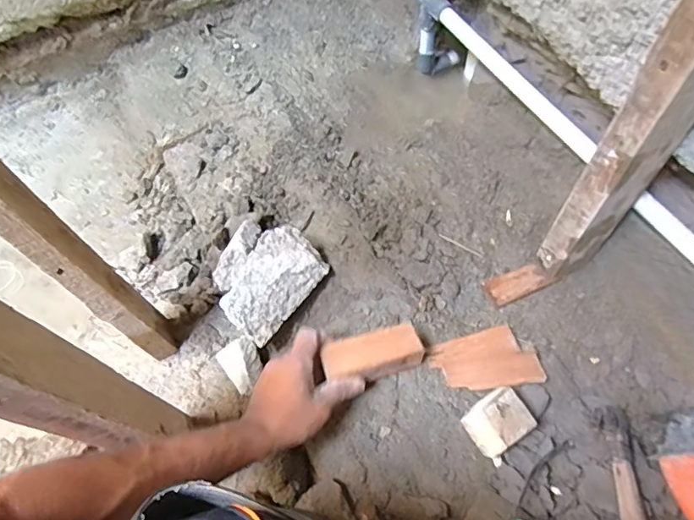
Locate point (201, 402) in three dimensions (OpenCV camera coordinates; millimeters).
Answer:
(-200, 195, 671)

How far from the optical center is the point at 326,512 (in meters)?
0.536

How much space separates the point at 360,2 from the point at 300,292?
650 mm

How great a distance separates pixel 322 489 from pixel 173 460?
0.666 ft

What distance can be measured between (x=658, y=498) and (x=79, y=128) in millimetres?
1056

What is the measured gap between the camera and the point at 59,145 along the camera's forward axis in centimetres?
91.7

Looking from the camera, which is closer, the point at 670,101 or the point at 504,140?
the point at 670,101

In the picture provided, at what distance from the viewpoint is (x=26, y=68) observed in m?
0.901

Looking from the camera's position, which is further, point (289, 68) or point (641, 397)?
point (289, 68)

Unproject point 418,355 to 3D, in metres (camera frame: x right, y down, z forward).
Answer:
(0.082, 0.110, 0.570)

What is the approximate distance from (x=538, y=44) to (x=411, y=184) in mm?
253

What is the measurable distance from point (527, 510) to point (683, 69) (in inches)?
17.05

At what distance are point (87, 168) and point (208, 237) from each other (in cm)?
33.4

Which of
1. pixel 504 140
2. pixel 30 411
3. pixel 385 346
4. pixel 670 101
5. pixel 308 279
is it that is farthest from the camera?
pixel 504 140

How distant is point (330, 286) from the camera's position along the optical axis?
66.9cm

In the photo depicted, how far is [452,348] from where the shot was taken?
24.06 inches

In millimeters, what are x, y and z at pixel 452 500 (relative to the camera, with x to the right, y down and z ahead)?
(113, 258, 532)

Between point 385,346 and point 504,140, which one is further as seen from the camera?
point 504,140

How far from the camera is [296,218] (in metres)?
0.735

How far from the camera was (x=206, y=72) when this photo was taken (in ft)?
2.999

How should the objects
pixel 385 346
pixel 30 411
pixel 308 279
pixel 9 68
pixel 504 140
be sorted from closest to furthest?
pixel 30 411 → pixel 385 346 → pixel 308 279 → pixel 504 140 → pixel 9 68

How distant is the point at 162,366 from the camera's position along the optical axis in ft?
2.297

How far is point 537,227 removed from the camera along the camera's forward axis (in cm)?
71.0
